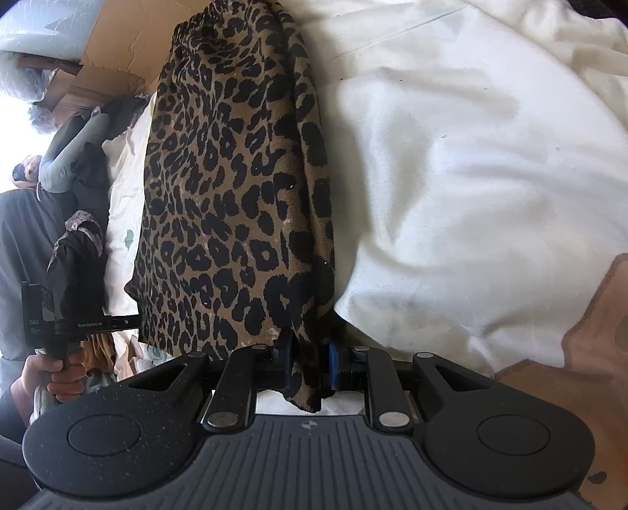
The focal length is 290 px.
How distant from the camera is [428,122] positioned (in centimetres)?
12.0

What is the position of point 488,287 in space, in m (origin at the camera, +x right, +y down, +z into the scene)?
(0.074, 0.010, 0.103)

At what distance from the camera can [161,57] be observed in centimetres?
48.0

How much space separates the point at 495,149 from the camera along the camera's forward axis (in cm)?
9.9

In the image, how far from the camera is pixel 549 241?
0.281ft

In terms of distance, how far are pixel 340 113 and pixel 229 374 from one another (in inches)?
5.74

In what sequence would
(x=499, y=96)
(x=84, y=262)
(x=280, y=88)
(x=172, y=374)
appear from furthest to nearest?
1. (x=84, y=262)
2. (x=280, y=88)
3. (x=499, y=96)
4. (x=172, y=374)

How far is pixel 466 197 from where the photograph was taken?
110 mm

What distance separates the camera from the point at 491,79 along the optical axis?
96 millimetres

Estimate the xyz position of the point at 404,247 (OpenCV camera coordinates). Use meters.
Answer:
(0.044, -0.007, 0.129)

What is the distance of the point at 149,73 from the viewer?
0.539 m

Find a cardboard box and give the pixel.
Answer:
[114, 51]

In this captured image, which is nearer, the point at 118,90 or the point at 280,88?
the point at 280,88

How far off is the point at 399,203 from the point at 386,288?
4.2 centimetres

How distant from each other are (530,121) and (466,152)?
36mm

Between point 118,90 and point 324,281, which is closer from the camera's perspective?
point 324,281

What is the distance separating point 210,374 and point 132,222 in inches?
18.34

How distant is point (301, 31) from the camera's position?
16.9cm
